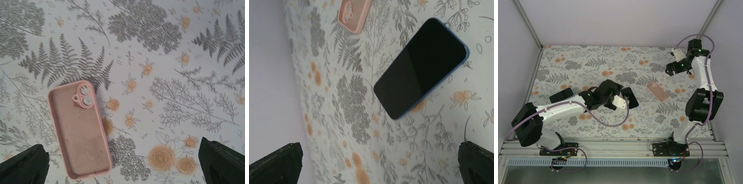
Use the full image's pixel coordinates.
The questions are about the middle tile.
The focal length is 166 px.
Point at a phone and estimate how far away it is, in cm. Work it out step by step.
Pixel: (420, 69)
Edge pixels: (382, 104), (453, 33)
Apparent size = sqrt((453 - 382)^2 + (104 - 33)^2) = 100 px
Physical size: about 14.5 cm
Depth = focal length * physical size / apparent size = 166 * 14.5 / 100 = 24.1 cm
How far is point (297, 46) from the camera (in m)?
0.541
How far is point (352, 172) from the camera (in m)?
0.374
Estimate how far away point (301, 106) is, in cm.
56.3
